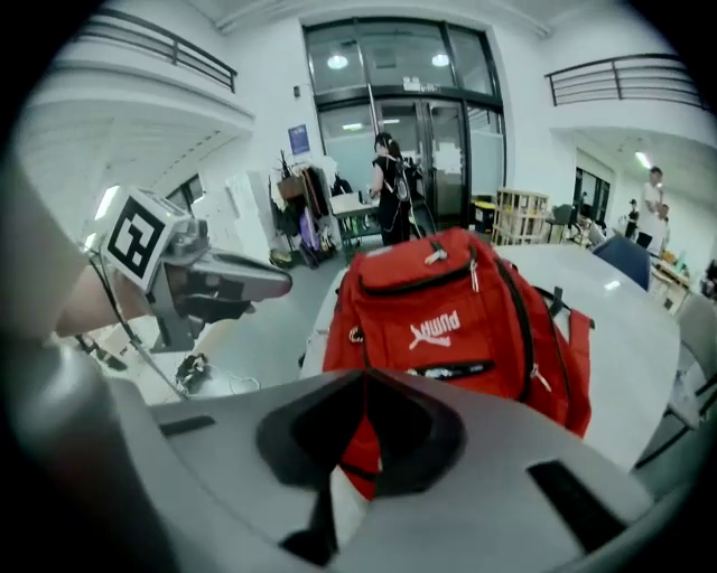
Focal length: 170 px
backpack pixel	column 448, row 315
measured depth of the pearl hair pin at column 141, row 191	pearl hair pin not found
